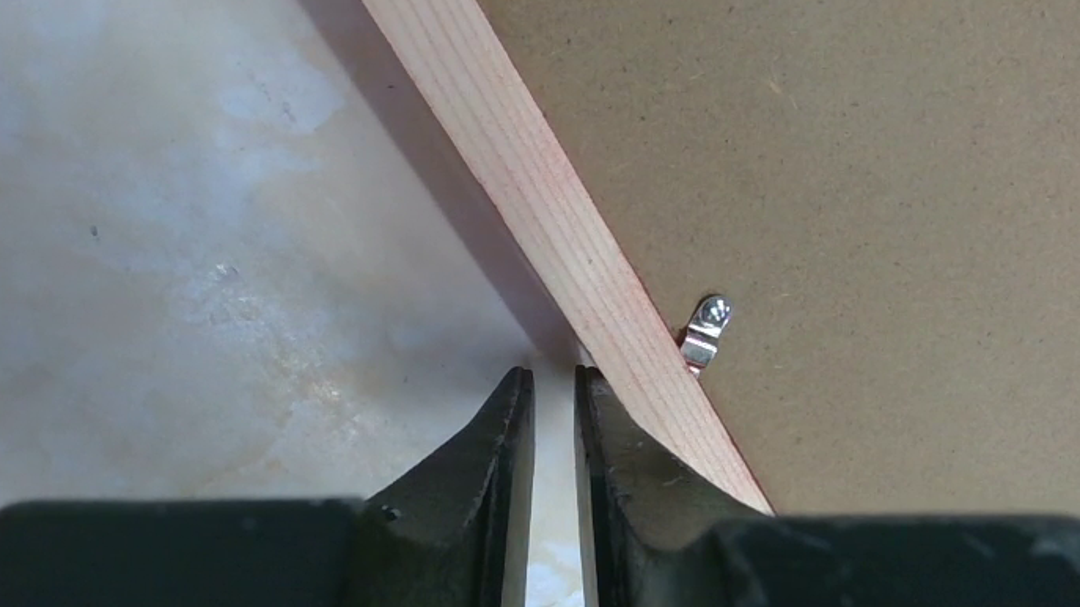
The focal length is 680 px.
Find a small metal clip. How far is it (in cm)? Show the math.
Pixel: (711, 316)
Edges: (688, 368), (719, 294)
Apparent size = sqrt((719 - 688)^2 + (368 - 294)^2) = 80 px
Real size ≈ 1.8 cm
Distance from the camera = focal length * real size / apparent size = 680 * 1.8 / 80 = 15.3 cm
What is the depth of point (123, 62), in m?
0.117
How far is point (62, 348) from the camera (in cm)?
13.1
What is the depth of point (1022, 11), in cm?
13.5
